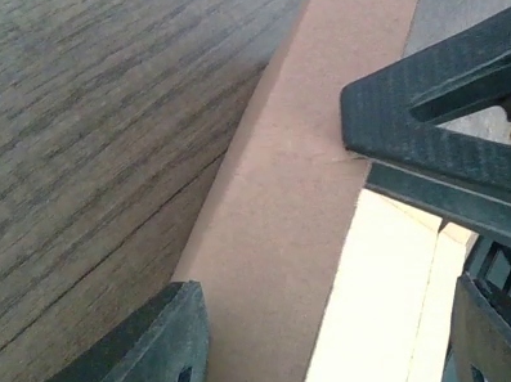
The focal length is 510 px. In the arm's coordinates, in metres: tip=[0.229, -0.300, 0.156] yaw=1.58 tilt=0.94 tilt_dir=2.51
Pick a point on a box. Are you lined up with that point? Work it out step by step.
Box: at (326, 277)
Spot straight below the gripper: (308, 308)
Offset right in the image ≈ 0.004 m
Offset up in the image ≈ 0.006 m
Image right, in the arm's axes = (cos(yaw), sin(yaw)) = (cos(1.58), sin(1.58)) = (-0.009, 1.000)
Image up, in the arm's axes = (-sin(yaw), cos(yaw)) = (-1.000, -0.009)
Move = offset right × image right + offset up × image up = 0.004 × (-0.009, 1.000) + 0.006 × (-1.000, -0.009) = (-0.006, 0.004) m
New position = tip + move = (0.229, -0.300) + (-0.006, 0.004) = (0.223, -0.296) m
Length of the move = √((-0.006)² + 0.004²) = 0.007 m
Lined up (within 0.02 m)? 0.007 < 0.02, so yes
